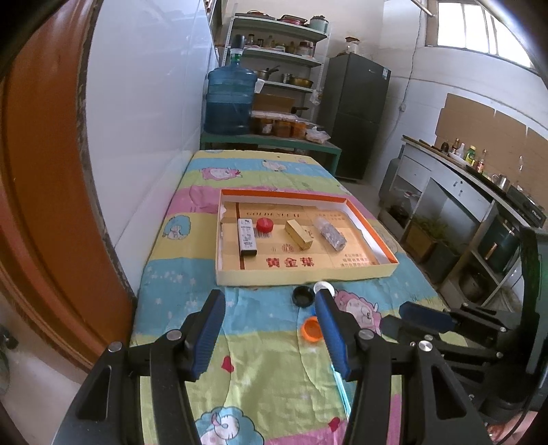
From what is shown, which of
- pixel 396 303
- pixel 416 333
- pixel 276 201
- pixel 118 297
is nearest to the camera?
pixel 416 333

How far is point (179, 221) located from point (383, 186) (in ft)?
6.37

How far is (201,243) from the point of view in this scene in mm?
330

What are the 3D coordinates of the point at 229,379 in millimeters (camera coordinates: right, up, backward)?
(-42, -142, -176)

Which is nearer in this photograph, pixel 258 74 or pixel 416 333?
pixel 416 333

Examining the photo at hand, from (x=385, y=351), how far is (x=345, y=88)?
2.29 m

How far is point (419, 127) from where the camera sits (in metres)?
1.52

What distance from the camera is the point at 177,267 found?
0.28 meters

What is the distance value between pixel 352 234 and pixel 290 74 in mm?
2326

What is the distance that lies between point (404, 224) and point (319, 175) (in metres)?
1.13

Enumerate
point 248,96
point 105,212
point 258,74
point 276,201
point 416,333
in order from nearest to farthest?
point 416,333 → point 105,212 → point 276,201 → point 248,96 → point 258,74

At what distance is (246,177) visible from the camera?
0.57m

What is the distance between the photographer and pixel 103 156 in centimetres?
14.7

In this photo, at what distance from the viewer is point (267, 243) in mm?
351

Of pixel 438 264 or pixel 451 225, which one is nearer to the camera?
pixel 438 264

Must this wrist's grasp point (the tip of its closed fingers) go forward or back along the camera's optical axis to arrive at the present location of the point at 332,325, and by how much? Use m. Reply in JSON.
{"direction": "back", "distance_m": 0.043}

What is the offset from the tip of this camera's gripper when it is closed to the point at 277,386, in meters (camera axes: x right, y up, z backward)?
(0.006, -0.117, -0.048)

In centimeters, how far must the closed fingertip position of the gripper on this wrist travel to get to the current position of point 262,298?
14.1

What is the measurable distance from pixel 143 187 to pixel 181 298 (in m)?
0.18

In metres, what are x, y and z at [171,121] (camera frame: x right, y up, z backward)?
(-0.221, 0.261, -0.373)

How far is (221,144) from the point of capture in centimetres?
103.6

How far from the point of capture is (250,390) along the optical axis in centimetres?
17.0

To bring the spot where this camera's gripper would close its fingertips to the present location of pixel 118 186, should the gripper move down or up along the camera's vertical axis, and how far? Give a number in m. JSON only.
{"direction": "up", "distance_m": 0.095}

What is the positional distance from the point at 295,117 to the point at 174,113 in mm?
884

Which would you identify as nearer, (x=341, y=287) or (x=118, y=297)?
(x=118, y=297)

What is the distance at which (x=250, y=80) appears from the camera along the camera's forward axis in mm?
860

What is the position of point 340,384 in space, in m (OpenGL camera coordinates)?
(0.074, -0.157, -0.177)
